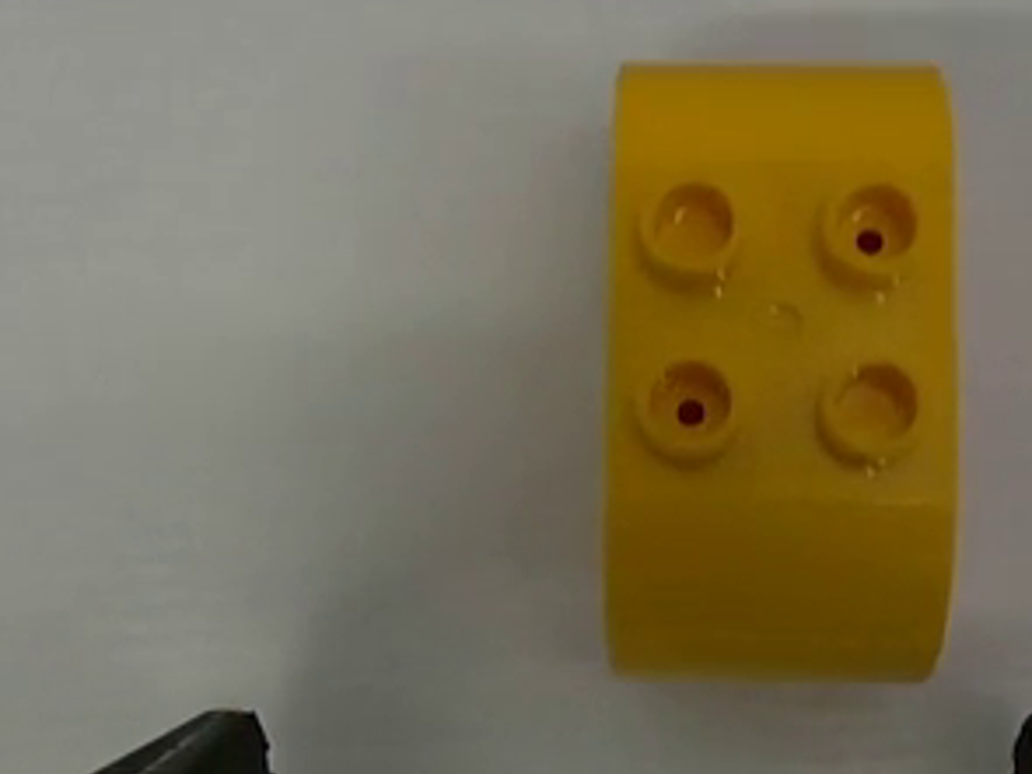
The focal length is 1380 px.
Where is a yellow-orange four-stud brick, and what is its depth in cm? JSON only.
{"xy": [781, 369], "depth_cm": 12.6}
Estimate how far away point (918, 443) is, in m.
0.124
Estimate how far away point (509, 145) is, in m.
0.166
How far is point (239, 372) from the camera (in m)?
0.164
